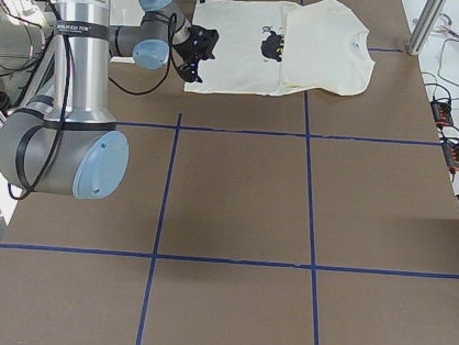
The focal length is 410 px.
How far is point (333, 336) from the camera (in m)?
0.92
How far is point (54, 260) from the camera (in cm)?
101.1
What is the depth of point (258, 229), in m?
1.06
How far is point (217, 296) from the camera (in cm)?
96.5
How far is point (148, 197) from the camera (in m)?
1.12
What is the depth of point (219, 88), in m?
1.33
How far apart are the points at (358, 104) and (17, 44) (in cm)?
215.5
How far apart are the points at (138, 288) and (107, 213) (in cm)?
22.4
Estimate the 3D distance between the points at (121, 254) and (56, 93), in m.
0.51
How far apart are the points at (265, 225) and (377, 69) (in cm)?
70.9
